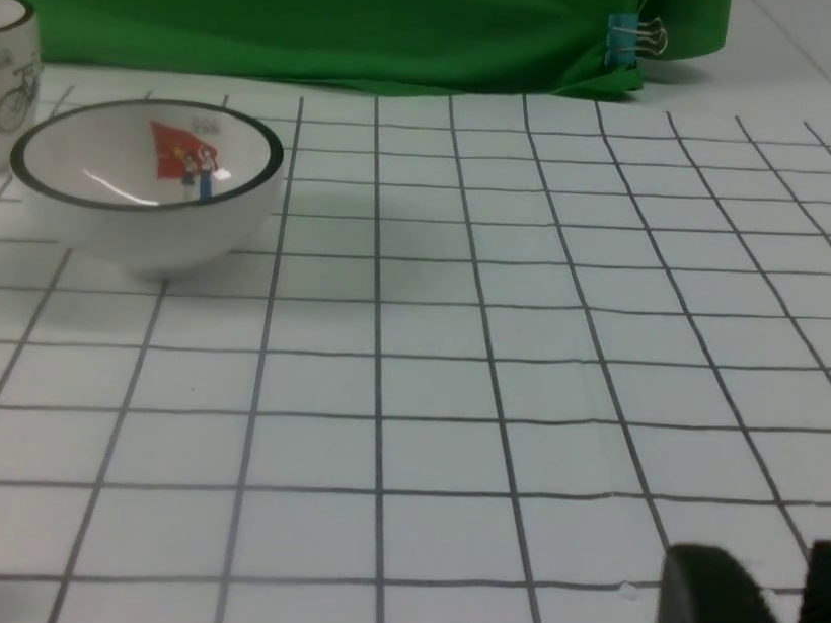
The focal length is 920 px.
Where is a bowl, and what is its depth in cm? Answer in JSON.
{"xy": [149, 174], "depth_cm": 44.8}
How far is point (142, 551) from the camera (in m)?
0.294
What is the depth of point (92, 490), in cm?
31.3
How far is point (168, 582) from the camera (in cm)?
28.5
